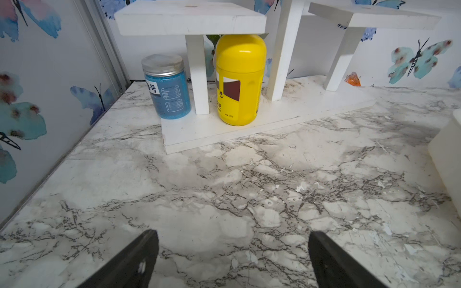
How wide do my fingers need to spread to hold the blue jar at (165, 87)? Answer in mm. 59 mm.
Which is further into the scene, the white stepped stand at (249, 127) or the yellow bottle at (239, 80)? The white stepped stand.
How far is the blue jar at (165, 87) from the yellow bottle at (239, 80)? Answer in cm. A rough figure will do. 11 cm.
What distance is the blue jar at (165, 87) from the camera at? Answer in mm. 244 mm.
